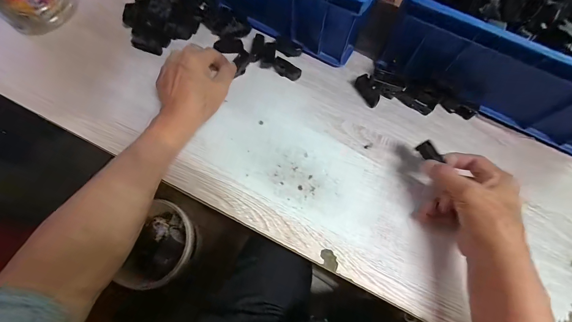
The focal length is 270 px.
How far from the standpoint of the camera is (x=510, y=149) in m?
0.389

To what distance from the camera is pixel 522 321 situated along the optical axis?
0.237 metres

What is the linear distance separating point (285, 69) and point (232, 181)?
0.195 m

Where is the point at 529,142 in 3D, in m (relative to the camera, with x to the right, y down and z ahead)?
(0.360, -0.027, 0.397)

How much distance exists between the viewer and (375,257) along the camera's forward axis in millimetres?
337

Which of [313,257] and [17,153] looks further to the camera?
[17,153]

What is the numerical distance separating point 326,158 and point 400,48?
0.187 metres

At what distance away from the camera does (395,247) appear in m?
0.340

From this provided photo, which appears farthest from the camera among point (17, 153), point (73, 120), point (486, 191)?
point (17, 153)

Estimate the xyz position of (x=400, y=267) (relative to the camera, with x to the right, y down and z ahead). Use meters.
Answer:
(0.141, 0.133, 0.333)

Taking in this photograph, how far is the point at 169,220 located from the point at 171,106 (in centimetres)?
79.5

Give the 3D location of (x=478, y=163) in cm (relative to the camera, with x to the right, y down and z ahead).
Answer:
(23.3, 0.3, 32.5)

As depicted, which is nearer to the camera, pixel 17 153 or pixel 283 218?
pixel 283 218

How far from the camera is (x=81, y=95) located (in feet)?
1.683

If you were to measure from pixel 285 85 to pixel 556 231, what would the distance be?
419 millimetres

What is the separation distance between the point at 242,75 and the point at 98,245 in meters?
0.291

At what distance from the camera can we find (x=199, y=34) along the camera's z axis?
45.1cm

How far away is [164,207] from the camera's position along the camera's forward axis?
998mm

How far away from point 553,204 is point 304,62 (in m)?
0.408

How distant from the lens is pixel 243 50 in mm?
432

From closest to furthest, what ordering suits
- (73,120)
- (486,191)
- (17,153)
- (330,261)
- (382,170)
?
(486,191) → (330,261) → (382,170) → (73,120) → (17,153)

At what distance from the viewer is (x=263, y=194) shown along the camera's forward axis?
1.191ft
